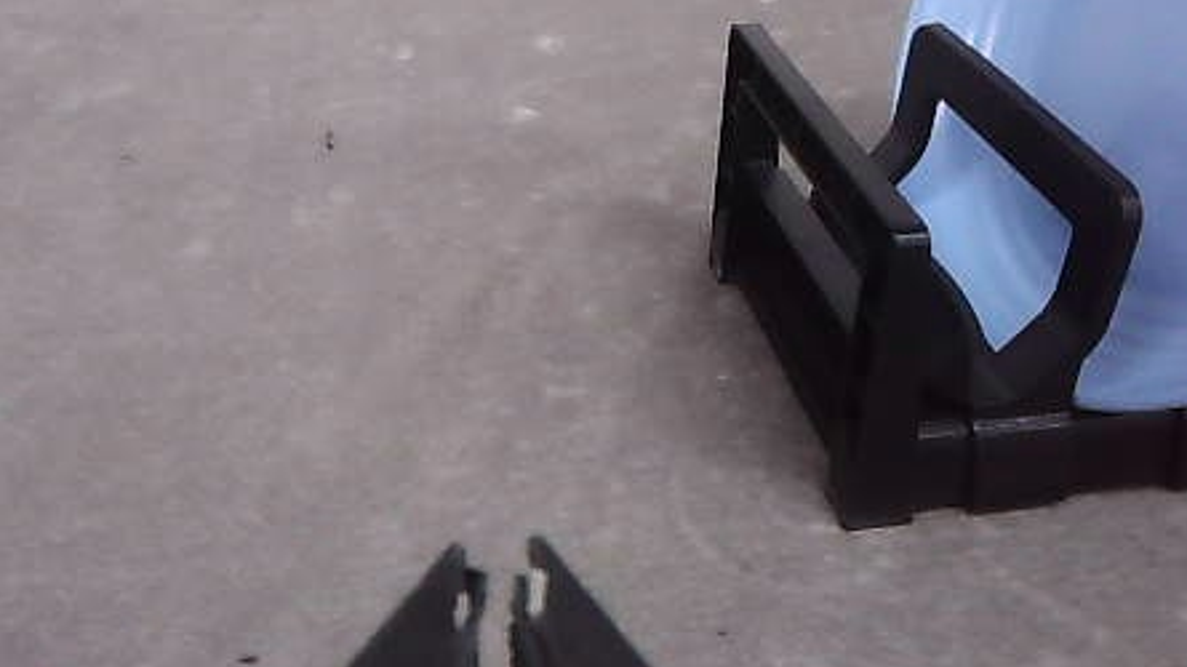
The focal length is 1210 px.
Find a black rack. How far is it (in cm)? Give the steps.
Location: (932, 417)
Edge pixels: (981, 55), (1034, 503)
Span in the image = √((1034 - 981)² + (503 - 55)²) = 451 px
Real span ≈ 11.3 cm
Distance = focal length × real span / span in the image = 1210 × 11.3 / 451 = 30.3 cm
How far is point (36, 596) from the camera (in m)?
0.276
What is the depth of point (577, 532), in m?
0.287
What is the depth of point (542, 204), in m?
0.420
